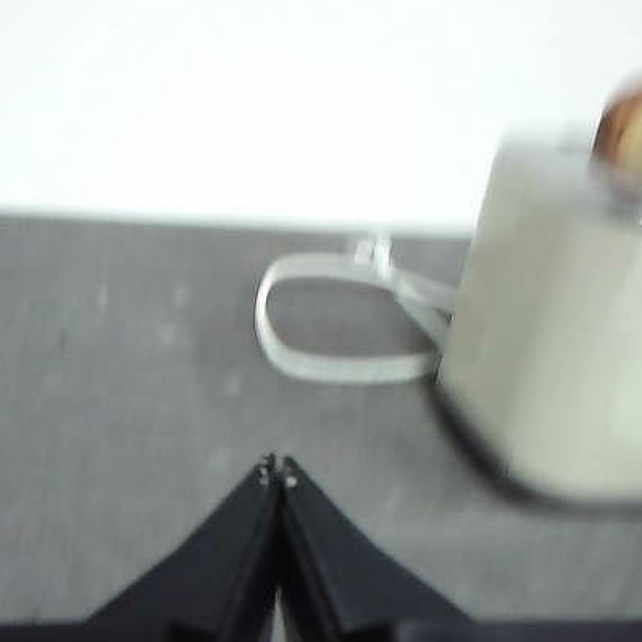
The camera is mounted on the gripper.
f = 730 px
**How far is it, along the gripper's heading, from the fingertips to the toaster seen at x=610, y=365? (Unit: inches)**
around 8.9 in

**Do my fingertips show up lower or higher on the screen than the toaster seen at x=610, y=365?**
lower

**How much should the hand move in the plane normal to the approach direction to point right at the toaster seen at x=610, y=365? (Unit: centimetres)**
right by 16.8 cm and down by 7.3 cm

